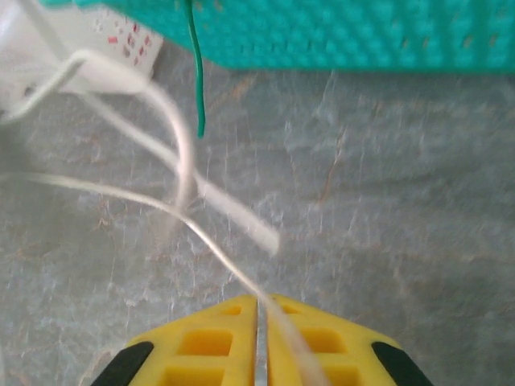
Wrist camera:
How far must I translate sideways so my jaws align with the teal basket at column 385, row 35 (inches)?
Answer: It comes to 1.8in to the right.
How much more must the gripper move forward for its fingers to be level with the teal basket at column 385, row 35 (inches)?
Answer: Around 2.3in to go.
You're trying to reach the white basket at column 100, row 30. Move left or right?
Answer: That's left.
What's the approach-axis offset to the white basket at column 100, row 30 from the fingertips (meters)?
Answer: 0.170m more.
